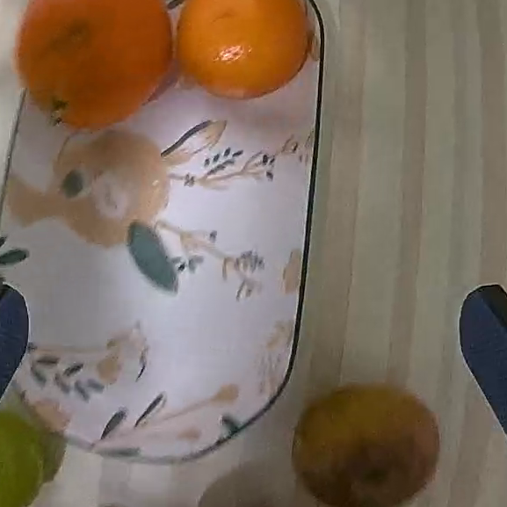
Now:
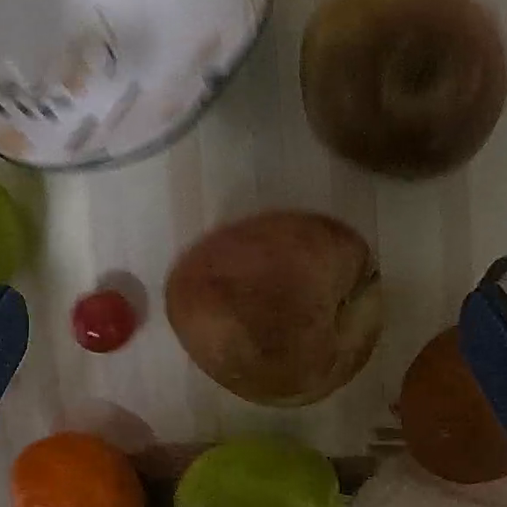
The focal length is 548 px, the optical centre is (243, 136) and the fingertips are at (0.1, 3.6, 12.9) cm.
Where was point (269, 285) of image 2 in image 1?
out of view
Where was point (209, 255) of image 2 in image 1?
out of view
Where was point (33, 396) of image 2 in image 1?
out of view
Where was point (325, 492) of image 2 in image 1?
out of view
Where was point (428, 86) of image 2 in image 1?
[380, 483]
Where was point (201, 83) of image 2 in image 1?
[219, 425]
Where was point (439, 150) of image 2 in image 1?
out of view
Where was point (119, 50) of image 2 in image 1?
[150, 363]
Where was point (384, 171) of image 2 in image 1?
[332, 506]
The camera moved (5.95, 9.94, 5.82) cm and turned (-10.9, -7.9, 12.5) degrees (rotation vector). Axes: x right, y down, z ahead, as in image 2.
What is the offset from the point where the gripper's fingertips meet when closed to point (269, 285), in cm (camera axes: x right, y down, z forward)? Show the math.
Same point in image 1: out of view, so can't triangulate
Depth by eye ≈ 14.9 cm
Right of the camera = (x - centre x) * depth / focal length = (269 - 243) * 14.9 / 548 = 0.7 cm
Down from the camera = (y - centre y) * depth / focal length = (285 - 136) * 14.9 / 548 = 4.1 cm
Offset = (right, down, depth) - fingertips = (0.7, 4.1, 14.9) - (0.1, 3.6, 12.9) = (0.6, 0.5, 2.0) cm
Between the fingers? no
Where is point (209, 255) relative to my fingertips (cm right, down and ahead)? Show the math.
Same point in image 1: out of view, so can't triangulate
Depth by eye ≈ 16.0 cm
Right of the camera = (x - centre x) * depth / focal length = (209 - 243) * 16.0 / 548 = -1.0 cm
Down from the camera = (y - centre y) * depth / focal length = (255 - 136) * 16.0 / 548 = 3.5 cm
Offset = (right, down, depth) - fingertips = (-1.0, 3.5, 16.0) - (0.1, 3.6, 12.9) = (-1.1, -0.1, 3.1) cm
Between the fingers? no
